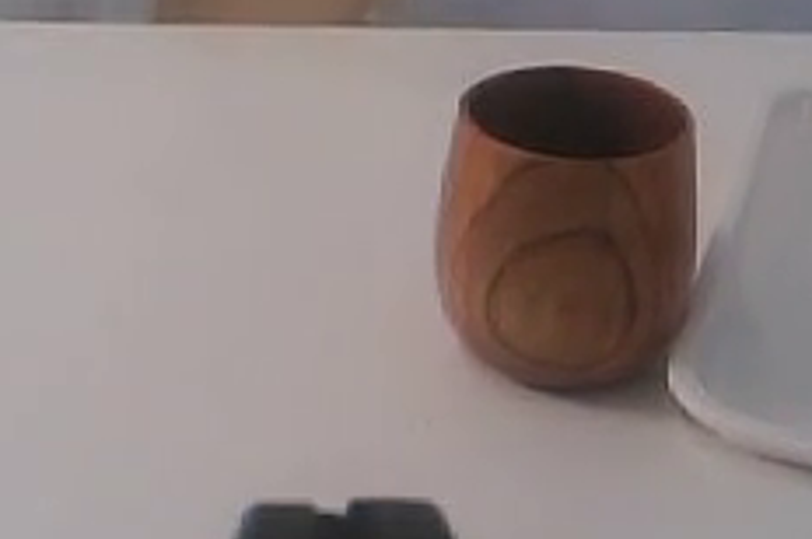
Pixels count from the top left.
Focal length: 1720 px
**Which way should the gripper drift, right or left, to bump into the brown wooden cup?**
Right

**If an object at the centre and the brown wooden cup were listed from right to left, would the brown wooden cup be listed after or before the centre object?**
Before

